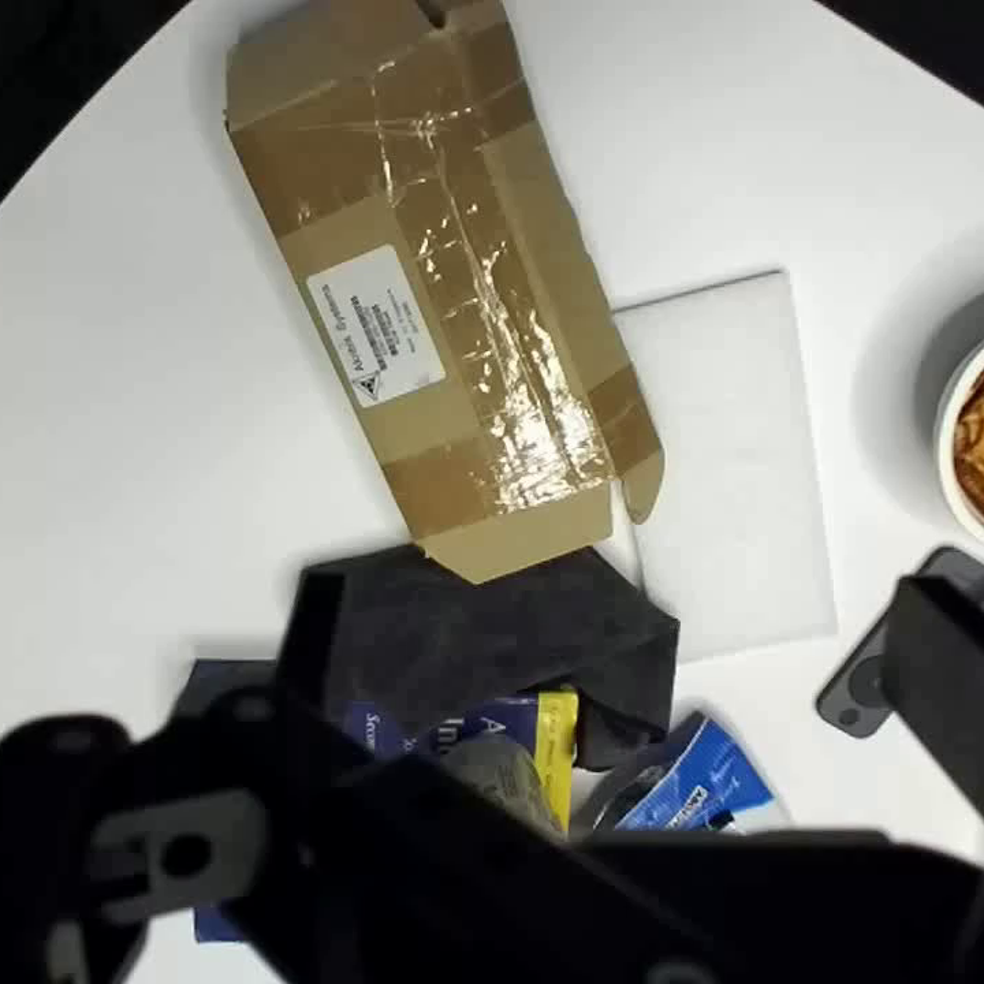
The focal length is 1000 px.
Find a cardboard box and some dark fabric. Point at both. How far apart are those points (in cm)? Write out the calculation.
Cardboard box: at (384, 131), depth ~ 49.6 cm
Dark fabric: at (451, 644), depth ~ 58.1 cm
Offset across the image ~ 26.9 cm
Depth offset = 58.1 - 49.6 = 8.5 cm
Total distance = sqrt(offset across the image**2 + depth offset**2) = sqrt(26.9**2 + 8.5**2) = 28.2 cm
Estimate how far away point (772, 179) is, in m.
0.56
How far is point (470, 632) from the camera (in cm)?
58.5
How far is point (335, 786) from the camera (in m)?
0.09
